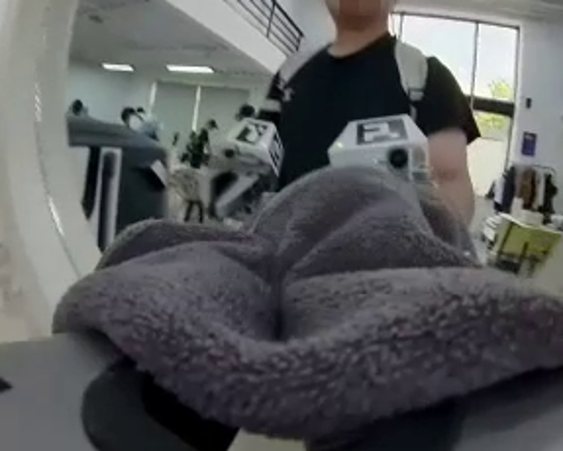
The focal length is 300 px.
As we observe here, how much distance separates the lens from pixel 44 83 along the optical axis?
0.224 metres

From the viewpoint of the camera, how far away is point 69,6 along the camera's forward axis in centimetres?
21.6

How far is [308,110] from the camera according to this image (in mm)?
593

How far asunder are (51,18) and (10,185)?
0.573 ft

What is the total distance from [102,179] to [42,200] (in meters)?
0.656

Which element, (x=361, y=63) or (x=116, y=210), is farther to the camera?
(x=116, y=210)

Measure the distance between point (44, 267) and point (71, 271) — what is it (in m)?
0.023

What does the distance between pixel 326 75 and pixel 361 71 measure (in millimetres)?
79

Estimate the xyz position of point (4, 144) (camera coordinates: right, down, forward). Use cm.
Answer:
(-25.1, -5.9, 20.3)

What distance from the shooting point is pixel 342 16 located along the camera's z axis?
1.790 feet

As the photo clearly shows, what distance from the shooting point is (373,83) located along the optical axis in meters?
0.537

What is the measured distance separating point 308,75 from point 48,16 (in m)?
0.525

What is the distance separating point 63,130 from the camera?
0.251 metres

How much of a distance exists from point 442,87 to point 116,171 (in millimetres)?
894

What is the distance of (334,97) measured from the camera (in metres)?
0.570

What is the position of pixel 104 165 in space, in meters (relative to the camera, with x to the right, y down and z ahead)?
(-0.524, -0.157, 0.790)

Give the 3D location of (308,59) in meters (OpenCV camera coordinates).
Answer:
(0.068, -0.386, 0.623)

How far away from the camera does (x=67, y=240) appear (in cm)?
23.8

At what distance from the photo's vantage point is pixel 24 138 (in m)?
0.216
